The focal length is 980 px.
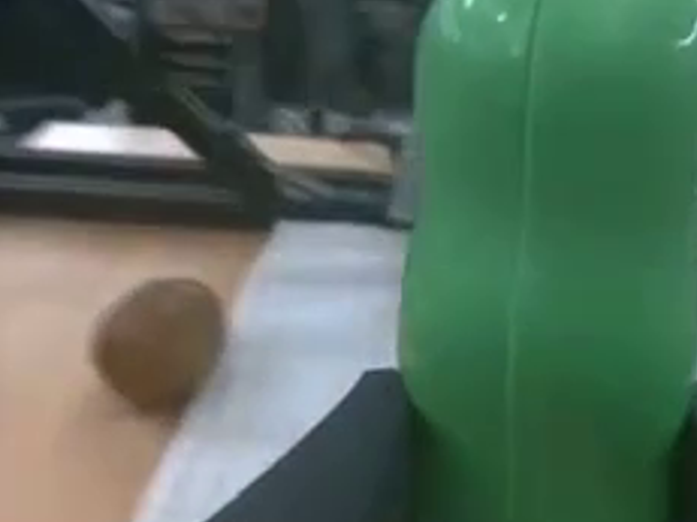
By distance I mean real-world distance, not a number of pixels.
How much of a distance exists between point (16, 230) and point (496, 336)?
0.563 metres

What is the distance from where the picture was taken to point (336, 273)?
547 mm

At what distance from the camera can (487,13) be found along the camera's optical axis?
0.093 m

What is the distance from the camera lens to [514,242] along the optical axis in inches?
3.64

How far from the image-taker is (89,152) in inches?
26.63

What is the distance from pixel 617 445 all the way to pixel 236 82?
0.296m

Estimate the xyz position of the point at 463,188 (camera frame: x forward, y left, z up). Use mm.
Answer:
(95, -11, 7)

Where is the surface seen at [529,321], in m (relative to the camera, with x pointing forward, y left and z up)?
(0.092, -0.018, -0.006)

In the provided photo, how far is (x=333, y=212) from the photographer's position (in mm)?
608

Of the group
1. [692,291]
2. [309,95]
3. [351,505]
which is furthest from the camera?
[309,95]

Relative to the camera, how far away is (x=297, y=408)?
42.9cm

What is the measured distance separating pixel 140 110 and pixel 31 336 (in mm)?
168

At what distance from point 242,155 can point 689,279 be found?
0.526 meters

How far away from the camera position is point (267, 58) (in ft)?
1.166

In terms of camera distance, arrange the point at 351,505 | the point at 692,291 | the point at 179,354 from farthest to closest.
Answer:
the point at 179,354 > the point at 692,291 > the point at 351,505

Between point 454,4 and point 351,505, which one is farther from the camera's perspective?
point 454,4

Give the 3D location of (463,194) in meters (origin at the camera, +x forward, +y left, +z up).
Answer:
(0.095, -0.012, 0.006)

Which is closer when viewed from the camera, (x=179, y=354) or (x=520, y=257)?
(x=520, y=257)

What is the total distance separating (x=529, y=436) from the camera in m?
0.093

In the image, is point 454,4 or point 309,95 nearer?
point 454,4

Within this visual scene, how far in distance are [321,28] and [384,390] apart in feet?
0.797

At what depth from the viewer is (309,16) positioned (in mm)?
331

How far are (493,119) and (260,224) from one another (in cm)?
52.3
